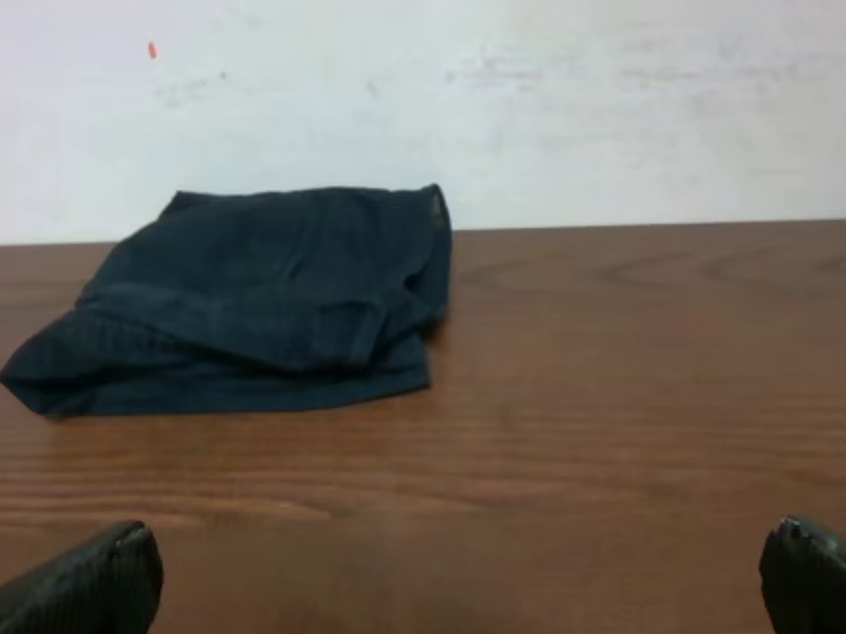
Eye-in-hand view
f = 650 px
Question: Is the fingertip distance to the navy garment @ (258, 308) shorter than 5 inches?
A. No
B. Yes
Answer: A.

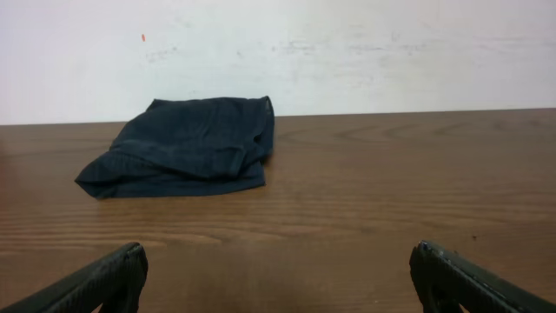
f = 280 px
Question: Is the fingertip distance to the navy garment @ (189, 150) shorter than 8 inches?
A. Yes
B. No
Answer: B.

